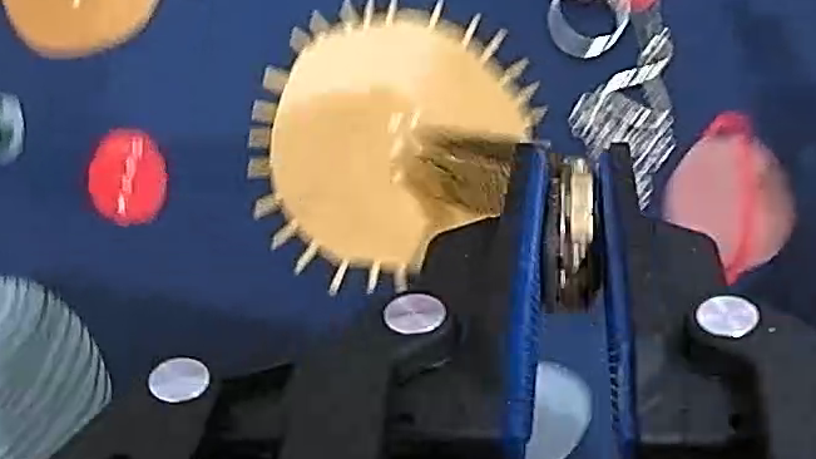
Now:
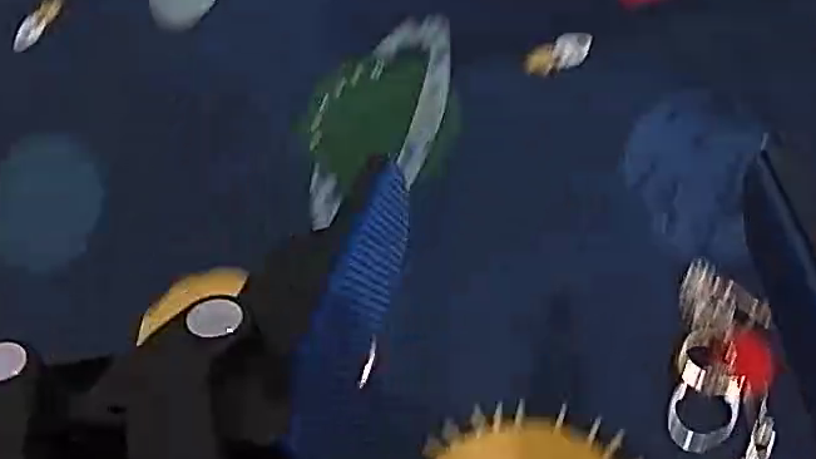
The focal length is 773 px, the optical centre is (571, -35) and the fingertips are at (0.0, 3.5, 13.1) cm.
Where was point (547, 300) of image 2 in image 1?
out of view
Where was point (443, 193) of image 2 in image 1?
out of view
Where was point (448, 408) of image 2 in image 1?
[316, 4]
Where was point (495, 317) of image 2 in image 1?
out of view
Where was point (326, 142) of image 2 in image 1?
out of view
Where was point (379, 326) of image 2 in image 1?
out of view
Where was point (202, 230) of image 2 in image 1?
out of view
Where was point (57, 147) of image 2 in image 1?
out of view
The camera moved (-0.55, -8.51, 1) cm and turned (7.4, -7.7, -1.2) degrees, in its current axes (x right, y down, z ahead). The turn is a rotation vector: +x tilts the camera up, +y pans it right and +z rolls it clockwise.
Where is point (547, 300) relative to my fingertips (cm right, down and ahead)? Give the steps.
Same point in image 1: out of view, so can't triangulate
Estimated depth ≈ 20.1 cm
Right of the camera ≈ -0.7 cm
Down from the camera ≈ 9.3 cm
Offset = (right, down, depth) - fingertips = (-0.7, 9.3, 20.1) - (0.0, 3.5, 13.1) = (-0.7, 5.8, 7.0) cm
Between the fingers? no
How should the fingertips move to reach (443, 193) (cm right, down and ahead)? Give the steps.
Same point in image 1: out of view, so can't triangulate
Estimated depth ≈ 21.4 cm
Right of the camera ≈ -3.7 cm
Down from the camera ≈ 6.6 cm
Offset = (right, down, depth) - fingertips = (-3.7, 6.6, 21.4) - (0.0, 3.5, 13.1) = (-3.7, 3.1, 8.3) cm
Between the fingers? no
